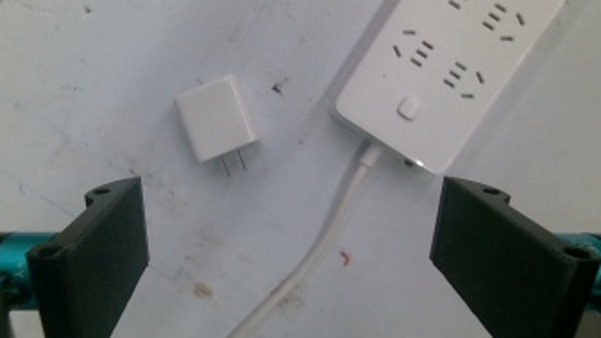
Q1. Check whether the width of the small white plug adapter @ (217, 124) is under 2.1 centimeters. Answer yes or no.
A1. No

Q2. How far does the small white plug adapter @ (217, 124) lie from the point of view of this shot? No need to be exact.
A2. 26 centimeters

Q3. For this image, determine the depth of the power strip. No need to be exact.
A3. 24 centimeters

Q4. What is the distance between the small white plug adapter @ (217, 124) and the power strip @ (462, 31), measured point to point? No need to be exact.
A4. 17 centimeters

